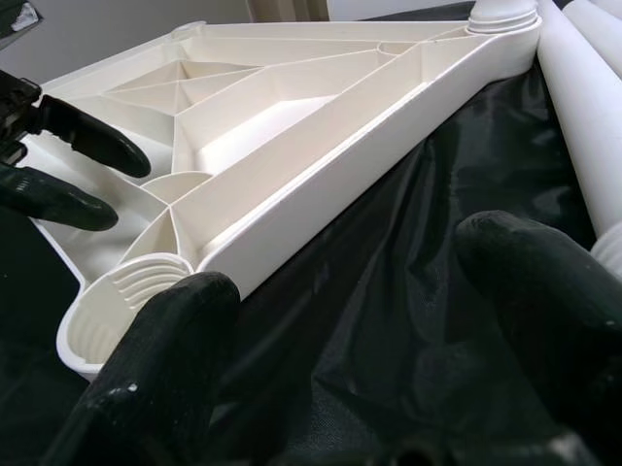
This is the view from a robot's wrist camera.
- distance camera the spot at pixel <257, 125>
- 32.9cm
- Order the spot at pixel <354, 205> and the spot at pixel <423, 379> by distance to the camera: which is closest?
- the spot at pixel <423, 379>
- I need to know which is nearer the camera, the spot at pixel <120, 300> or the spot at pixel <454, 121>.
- the spot at pixel <120, 300>
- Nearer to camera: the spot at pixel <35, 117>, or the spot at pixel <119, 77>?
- the spot at pixel <35, 117>
